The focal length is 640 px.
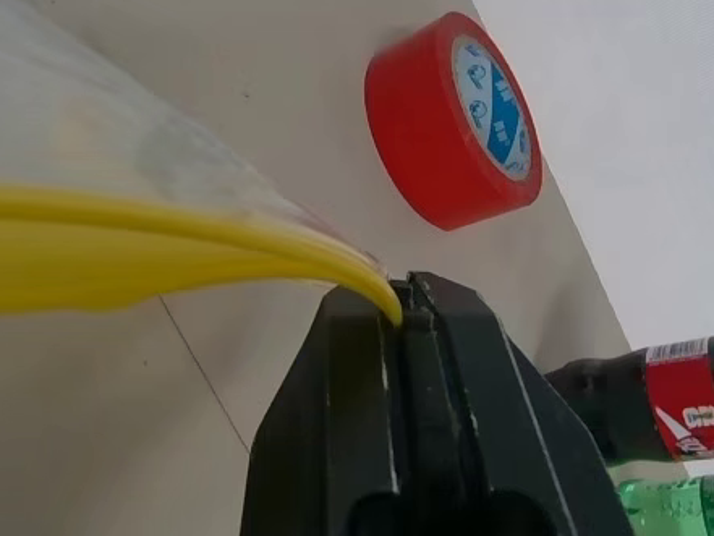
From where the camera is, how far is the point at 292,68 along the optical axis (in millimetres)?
293

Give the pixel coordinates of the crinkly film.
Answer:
(10, 144)

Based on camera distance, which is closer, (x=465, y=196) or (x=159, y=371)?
(x=159, y=371)

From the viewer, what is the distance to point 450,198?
338 mm

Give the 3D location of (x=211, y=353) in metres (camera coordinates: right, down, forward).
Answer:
(-0.048, 0.028, 0.208)

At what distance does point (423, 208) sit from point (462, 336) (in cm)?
27.8

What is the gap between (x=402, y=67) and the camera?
0.33 m

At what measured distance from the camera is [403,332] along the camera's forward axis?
7.4cm

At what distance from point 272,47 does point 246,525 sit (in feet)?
0.85

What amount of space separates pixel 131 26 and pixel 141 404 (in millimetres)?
131

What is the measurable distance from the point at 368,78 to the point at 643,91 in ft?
1.31

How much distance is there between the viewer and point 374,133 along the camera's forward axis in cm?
33.6

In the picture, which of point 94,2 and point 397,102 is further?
point 397,102

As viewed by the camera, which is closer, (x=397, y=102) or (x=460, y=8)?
(x=397, y=102)

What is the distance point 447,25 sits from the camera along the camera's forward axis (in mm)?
337

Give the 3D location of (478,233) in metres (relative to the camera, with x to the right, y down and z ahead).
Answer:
(0.075, -0.021, 0.401)

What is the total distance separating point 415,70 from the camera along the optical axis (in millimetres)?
327

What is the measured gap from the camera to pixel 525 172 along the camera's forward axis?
1.197 feet
